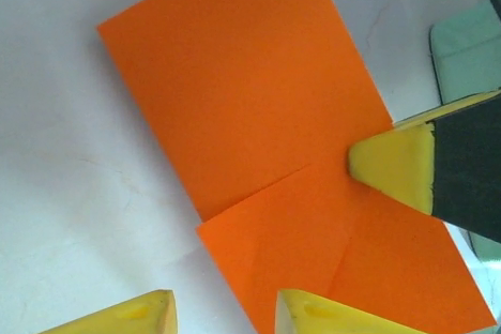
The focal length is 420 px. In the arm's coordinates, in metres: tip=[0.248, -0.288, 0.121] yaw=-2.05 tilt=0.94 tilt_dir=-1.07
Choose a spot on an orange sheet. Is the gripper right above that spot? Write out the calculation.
Orange sheet: at (238, 61)
Going straight down, the gripper lands at: (72, 296)
Error right in the picture: about 0.045 m
Error up in the picture: about 0.098 m
Picture right, in the arm's axes = (cos(yaw), sin(yaw)) = (cos(-2.05), sin(-2.05)) = (-0.461, -0.887)
Picture up, in the arm's axes = (-sin(yaw), cos(yaw)) = (0.887, -0.461)
Move = error right * picture right + error up * picture up = 0.045 * (-0.461, -0.887) + 0.098 * (0.887, -0.461) = (0.066, -0.085) m
New position = tip + move = (0.248, -0.288) + (0.066, -0.085) = (0.314, -0.373) m
Distance to move = sqrt(0.066^2 + (-0.085)^2) = 0.108 m
Lined up (within 0.02 m)? 0.108 >= 0.02, so no
